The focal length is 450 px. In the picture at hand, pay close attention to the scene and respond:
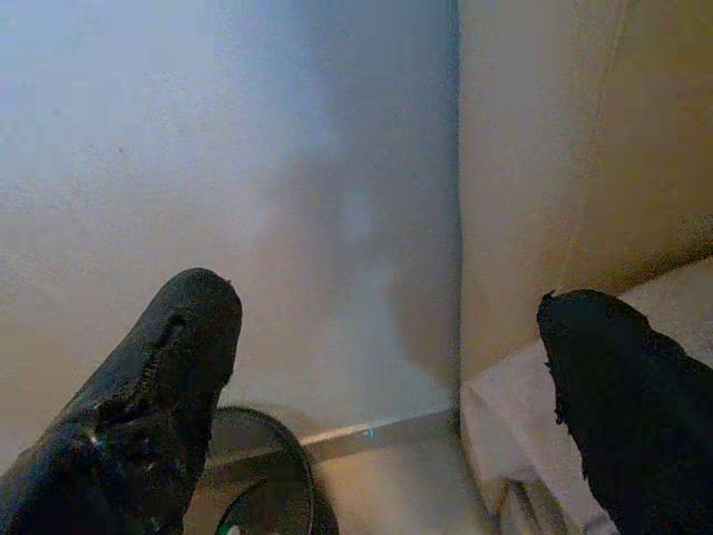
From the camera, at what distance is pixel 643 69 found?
161 mm

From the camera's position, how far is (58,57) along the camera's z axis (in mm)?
264

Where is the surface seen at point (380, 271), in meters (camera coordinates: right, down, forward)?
(0.023, 0.009, 0.457)

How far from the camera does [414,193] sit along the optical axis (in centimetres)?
38.6

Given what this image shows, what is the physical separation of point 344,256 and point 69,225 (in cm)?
23.0

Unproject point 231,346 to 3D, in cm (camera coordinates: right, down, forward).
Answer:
(-2.5, 1.7, 9.0)

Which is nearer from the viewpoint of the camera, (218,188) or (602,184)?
(602,184)

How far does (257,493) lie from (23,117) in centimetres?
65.8

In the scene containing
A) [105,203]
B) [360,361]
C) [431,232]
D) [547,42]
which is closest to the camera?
[547,42]

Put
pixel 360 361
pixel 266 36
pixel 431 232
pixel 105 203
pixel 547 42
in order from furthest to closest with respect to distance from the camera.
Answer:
pixel 360 361 → pixel 431 232 → pixel 105 203 → pixel 266 36 → pixel 547 42

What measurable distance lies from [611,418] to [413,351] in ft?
1.691

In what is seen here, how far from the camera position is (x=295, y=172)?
1.154 ft

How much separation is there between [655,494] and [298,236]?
35.5 cm

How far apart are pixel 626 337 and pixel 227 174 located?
0.314 metres

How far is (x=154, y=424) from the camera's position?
0.203 feet

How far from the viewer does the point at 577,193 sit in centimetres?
20.9

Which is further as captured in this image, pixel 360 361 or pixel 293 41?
pixel 360 361

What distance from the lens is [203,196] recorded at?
1.168ft

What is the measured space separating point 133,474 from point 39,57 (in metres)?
0.295

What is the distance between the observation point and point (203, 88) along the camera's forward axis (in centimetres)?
29.2

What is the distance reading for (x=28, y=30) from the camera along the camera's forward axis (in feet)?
0.825

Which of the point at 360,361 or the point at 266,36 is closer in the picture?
the point at 266,36

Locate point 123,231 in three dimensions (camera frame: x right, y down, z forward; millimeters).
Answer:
(-192, -26, 369)
